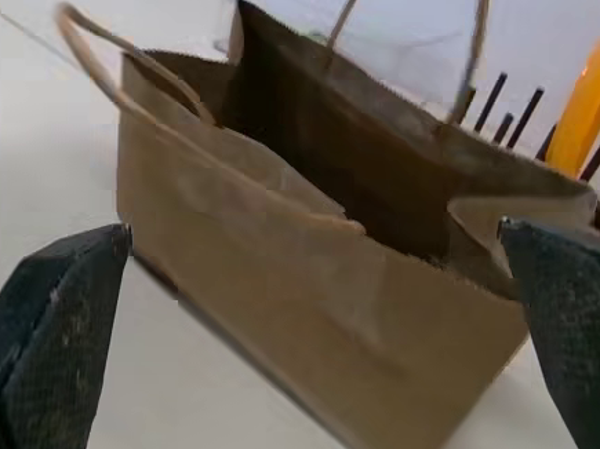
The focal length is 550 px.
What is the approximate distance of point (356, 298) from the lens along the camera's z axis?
20.8cm

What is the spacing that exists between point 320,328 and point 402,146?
0.10 metres

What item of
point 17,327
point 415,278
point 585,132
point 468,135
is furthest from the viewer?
point 585,132

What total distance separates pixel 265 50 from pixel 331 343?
0.525ft

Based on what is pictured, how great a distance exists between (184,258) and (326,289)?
0.09 metres

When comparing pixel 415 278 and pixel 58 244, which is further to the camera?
pixel 415 278

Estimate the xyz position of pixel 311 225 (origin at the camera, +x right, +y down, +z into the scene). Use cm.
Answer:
(0.4, 0.0, 20.3)

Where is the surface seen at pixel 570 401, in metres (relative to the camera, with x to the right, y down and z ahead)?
(0.039, 0.026, 0.084)

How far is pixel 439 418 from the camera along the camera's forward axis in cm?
21.5

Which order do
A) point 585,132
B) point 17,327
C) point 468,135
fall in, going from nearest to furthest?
1. point 17,327
2. point 468,135
3. point 585,132

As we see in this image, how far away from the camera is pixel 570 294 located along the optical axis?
8.4 centimetres

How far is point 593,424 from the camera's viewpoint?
7.9 cm

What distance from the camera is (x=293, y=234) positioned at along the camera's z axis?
0.21 m

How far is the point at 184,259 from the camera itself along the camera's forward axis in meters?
0.27

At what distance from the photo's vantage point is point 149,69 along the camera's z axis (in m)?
0.23

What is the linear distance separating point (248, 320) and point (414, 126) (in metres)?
0.12

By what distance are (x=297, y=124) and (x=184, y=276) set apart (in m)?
0.10

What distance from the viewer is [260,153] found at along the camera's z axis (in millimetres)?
210

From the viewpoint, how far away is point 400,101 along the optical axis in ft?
0.87

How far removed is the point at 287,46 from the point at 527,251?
217 mm

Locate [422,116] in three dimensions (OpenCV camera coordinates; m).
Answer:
(0.058, -0.052, 0.262)

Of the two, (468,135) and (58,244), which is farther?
(468,135)

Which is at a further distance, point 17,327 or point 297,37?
point 297,37
